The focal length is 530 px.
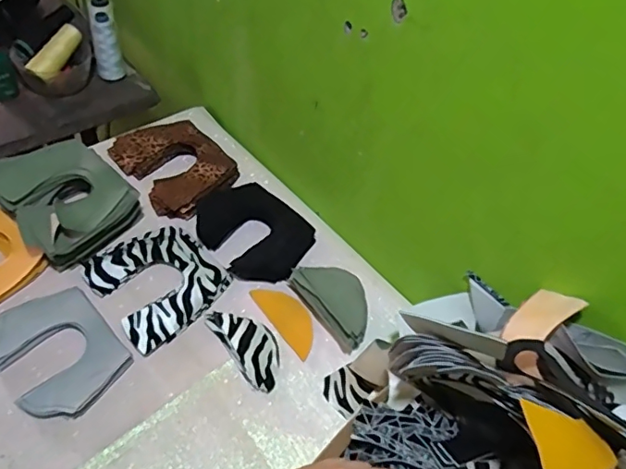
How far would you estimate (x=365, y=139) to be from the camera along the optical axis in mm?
638

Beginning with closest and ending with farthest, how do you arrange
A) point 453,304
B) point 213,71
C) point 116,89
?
point 453,304 < point 213,71 < point 116,89

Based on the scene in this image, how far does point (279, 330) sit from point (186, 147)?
336 millimetres

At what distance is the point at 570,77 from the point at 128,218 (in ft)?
1.779

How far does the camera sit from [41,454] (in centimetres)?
53.3

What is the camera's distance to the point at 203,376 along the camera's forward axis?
0.604 m

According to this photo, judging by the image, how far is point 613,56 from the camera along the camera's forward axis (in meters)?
0.404

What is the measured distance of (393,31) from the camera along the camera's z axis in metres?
0.536

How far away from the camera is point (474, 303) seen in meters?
0.598

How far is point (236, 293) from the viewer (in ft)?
2.222

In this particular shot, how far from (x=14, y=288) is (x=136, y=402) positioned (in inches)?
8.53

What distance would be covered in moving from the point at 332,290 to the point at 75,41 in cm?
62.6

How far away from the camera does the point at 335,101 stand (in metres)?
0.652

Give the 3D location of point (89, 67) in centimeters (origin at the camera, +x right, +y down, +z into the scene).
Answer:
(-38.0, -28.3, 89.9)

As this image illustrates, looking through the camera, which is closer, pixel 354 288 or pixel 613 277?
pixel 613 277

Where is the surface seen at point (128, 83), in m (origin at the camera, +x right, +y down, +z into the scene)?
(-0.326, -0.266, 0.932)

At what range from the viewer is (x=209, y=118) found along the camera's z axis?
0.903 meters

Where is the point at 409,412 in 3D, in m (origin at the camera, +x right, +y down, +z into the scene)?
(0.089, 0.165, 0.491)

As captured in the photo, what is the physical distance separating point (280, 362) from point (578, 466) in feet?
1.112

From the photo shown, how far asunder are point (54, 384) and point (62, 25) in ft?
2.075

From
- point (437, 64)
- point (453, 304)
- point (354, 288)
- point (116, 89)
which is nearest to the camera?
point (437, 64)

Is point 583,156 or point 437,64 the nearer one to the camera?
point 583,156

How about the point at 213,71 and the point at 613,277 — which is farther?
the point at 213,71
